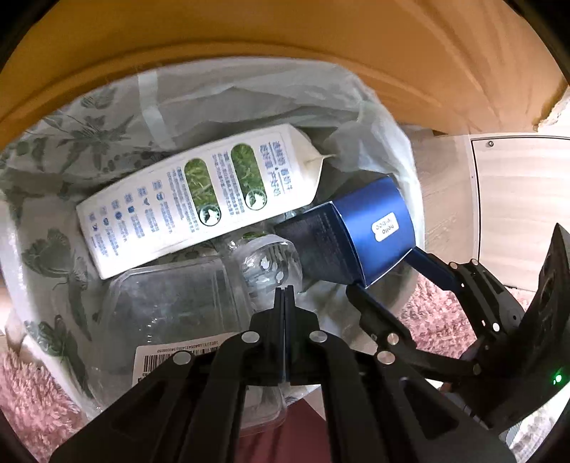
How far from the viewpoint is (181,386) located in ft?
0.18

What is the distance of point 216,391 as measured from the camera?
51 millimetres

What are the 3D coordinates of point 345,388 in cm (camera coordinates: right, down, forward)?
(1.8, 4.5, 5.1)

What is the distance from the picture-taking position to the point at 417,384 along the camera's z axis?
5.0 centimetres

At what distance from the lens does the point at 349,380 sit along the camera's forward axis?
0.05m

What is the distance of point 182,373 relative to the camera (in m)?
0.06

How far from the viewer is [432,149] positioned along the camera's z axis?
0.73 metres

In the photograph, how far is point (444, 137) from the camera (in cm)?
81.4

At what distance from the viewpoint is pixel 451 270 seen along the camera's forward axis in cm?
20.7

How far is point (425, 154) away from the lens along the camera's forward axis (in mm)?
699
